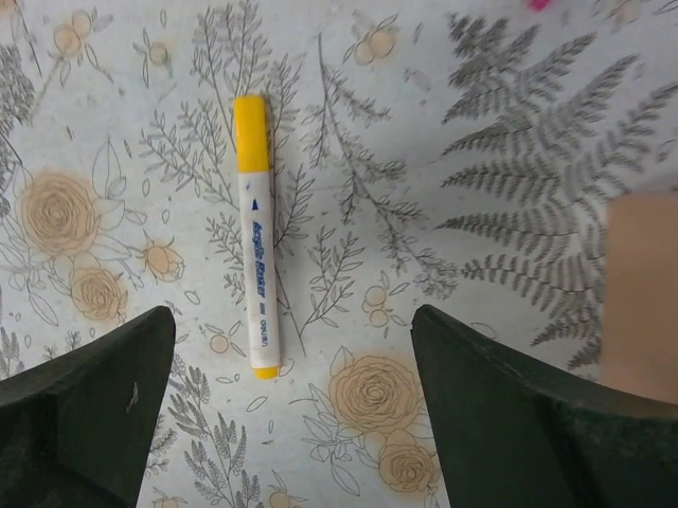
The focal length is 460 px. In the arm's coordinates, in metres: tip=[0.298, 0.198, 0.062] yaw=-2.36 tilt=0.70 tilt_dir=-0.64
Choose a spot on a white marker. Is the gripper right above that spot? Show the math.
White marker: pixel (257, 227)
Spot straight below the gripper: (310, 275)
Error right in the image ≈ -0.023 m
Error up in the image ≈ 0.023 m
Image right, in the arm's axes = (cos(yaw), sin(yaw)) = (cos(-2.36), sin(-2.36)) = (-0.710, -0.704)
Image up, in the arm's axes = (-sin(yaw), cos(yaw)) = (0.704, -0.710)
Move = error right · image right + error up · image up = -0.023 · (-0.710, -0.704) + 0.023 · (0.704, -0.710) = (0.033, 0.000) m
Target = tip + move = (0.298, 0.198) + (0.033, 0.000) = (0.331, 0.198) m
Distance to move = √(0.033² + 0.000²) = 0.033 m
Lined up (within 0.02 m)? 0.033 ≥ 0.02, so no
